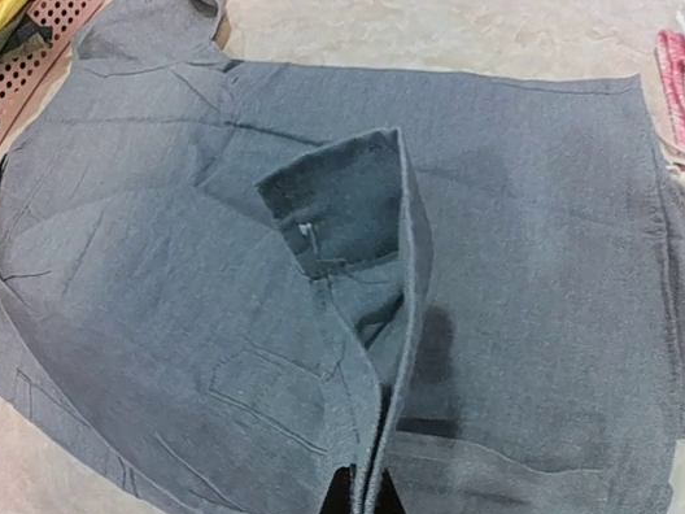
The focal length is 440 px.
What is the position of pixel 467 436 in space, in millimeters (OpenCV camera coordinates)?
(64, 93, 210)

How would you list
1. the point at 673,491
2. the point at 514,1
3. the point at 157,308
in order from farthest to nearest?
the point at 514,1 > the point at 157,308 > the point at 673,491

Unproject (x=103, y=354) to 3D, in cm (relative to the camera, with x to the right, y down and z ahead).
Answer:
(-16.5, 6.7, 27.0)

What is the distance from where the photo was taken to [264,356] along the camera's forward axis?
247mm

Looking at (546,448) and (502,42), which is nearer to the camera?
(546,448)

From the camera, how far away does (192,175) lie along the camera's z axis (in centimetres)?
31.4

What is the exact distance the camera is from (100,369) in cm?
26.5

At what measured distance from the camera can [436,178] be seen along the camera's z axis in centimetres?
26.8

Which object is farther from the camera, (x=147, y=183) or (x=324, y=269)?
(x=147, y=183)

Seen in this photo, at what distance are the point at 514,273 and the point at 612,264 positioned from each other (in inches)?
2.40

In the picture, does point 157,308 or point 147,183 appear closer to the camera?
point 157,308

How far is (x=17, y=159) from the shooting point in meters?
0.371

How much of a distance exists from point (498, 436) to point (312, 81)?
27.6 centimetres

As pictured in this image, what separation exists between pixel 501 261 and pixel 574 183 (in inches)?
2.84

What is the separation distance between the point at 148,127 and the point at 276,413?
0.262 m

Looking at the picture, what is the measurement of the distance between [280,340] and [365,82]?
0.636 ft

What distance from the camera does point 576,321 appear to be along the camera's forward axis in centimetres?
21.7

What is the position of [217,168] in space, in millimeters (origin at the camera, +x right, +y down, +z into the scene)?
(-92, -65, 311)

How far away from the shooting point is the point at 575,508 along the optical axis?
0.596 ft

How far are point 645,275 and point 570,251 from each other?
4.9 cm

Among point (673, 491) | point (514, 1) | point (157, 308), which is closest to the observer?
point (673, 491)

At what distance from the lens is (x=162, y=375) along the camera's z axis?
256mm

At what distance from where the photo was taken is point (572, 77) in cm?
27.3
